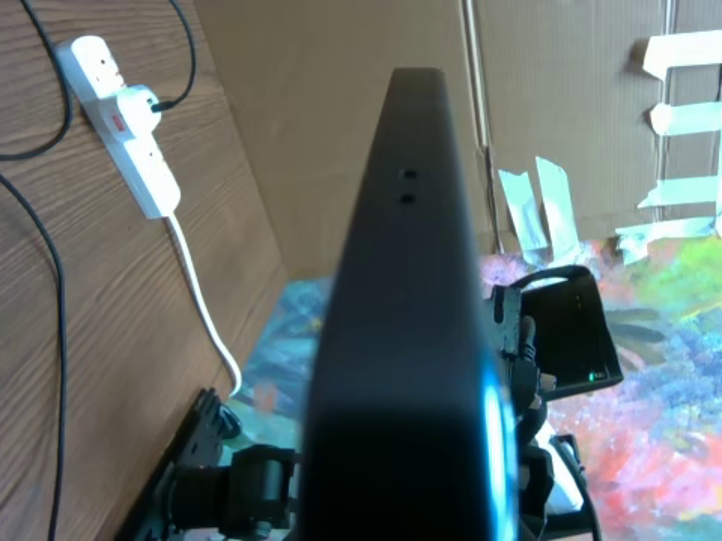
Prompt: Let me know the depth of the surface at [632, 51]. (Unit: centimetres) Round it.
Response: 76

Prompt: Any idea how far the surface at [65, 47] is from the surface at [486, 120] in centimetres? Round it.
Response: 62

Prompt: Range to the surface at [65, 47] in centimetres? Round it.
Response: 51

